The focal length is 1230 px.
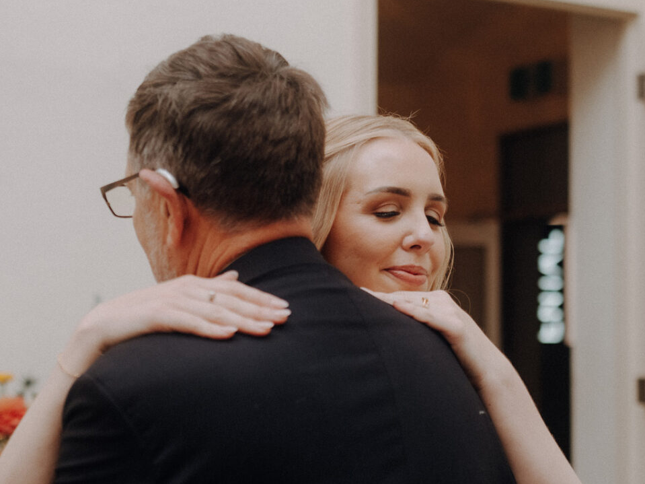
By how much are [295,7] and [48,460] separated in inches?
108

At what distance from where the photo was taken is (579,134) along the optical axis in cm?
451

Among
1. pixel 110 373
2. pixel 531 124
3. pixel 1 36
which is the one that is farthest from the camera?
pixel 531 124

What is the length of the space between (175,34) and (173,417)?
8.63 ft

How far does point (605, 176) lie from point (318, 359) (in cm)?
345

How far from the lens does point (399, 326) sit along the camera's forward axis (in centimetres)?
117

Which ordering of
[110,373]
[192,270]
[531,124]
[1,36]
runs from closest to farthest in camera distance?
[110,373]
[192,270]
[1,36]
[531,124]

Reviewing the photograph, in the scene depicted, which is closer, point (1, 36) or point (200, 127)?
point (200, 127)

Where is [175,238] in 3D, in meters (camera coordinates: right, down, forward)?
(-0.14, 0.00, 1.21)

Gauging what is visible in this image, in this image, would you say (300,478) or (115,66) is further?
(115,66)

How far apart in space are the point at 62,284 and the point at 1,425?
1.89 ft

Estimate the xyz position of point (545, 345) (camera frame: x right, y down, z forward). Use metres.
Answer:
(1.24, 0.58, 6.79)

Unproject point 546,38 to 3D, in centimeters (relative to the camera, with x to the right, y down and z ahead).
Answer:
(131, -119, 725)

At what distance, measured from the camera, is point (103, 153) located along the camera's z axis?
3394 millimetres

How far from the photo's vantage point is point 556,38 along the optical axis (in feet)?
23.6

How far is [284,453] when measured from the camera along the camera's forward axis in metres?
1.04

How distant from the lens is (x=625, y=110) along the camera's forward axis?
168 inches

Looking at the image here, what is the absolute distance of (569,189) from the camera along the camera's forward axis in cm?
668

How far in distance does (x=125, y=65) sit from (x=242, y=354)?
8.21 ft

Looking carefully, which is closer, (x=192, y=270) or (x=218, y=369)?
(x=218, y=369)

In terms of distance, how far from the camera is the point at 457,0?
7.17 meters

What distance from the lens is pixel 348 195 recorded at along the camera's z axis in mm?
1882

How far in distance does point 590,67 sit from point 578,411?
125 cm
